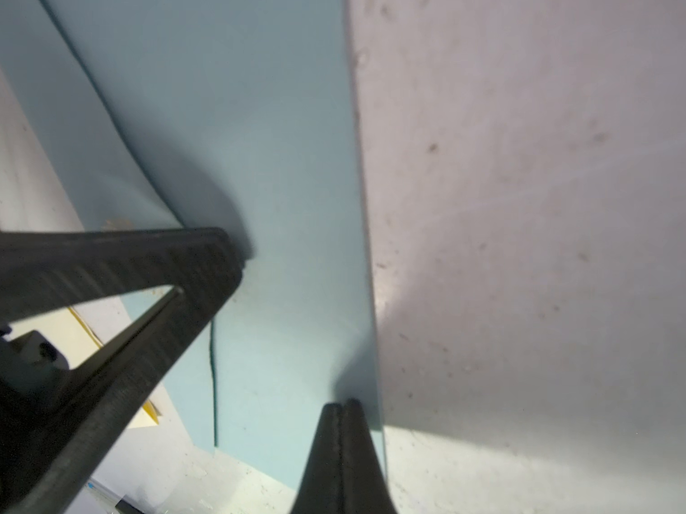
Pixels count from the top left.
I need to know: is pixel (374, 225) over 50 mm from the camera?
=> Yes
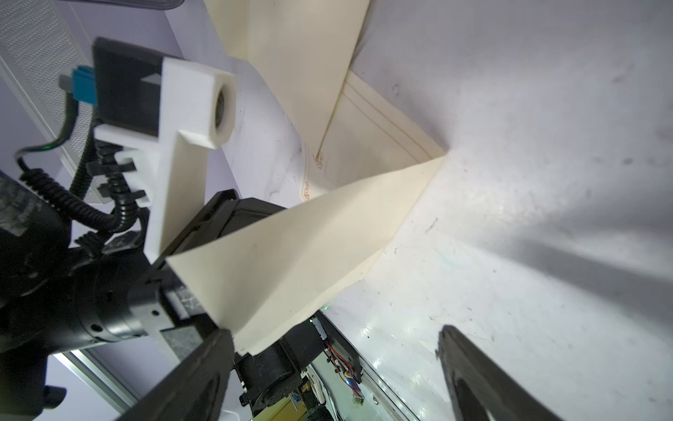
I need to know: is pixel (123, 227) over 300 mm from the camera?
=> No
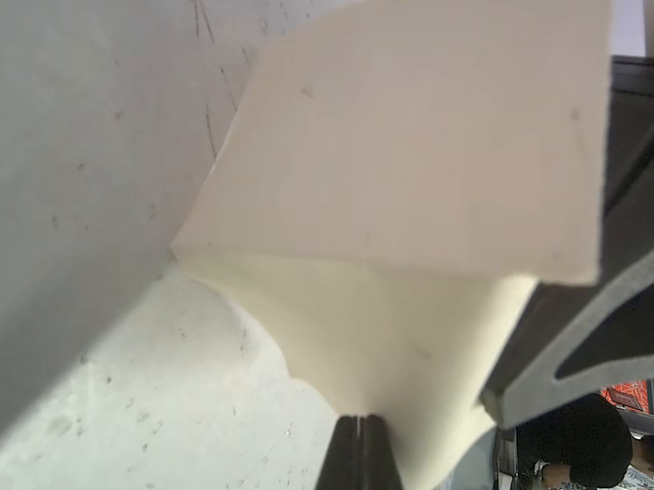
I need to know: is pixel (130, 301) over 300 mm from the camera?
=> No
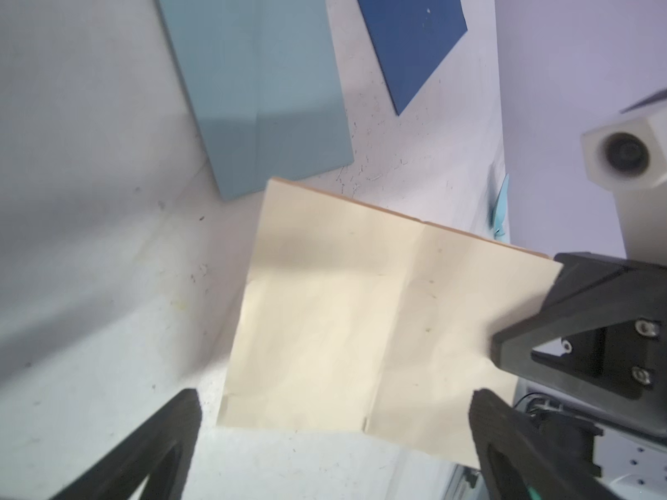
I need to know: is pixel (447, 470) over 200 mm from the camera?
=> Yes
